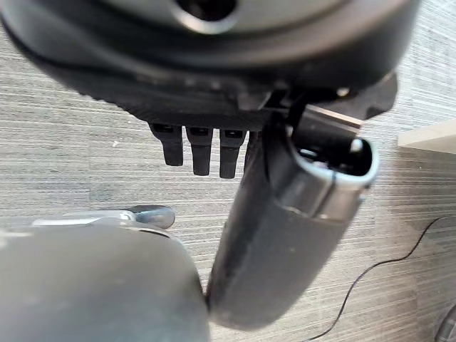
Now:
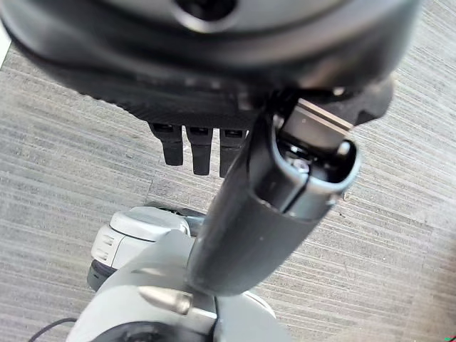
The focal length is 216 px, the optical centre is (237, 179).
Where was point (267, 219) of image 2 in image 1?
on the gripper
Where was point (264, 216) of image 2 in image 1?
on the gripper
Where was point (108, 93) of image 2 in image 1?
on the gripper
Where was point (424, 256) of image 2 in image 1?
[386, 177]
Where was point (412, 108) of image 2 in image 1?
hidden
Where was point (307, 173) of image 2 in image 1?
moved
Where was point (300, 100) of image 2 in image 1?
on the gripper
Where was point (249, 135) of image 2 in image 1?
on the gripper
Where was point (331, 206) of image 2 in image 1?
on the gripper
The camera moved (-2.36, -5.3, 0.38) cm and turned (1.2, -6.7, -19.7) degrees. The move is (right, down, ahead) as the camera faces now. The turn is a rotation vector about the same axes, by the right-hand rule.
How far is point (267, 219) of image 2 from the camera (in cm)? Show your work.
Same point in image 1: it moves with the camera, so can't triangulate
Depth by eye: about 6.2 cm
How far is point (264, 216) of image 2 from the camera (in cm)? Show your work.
Same point in image 1: it moves with the camera, so can't triangulate
Depth by eye: about 6.2 cm
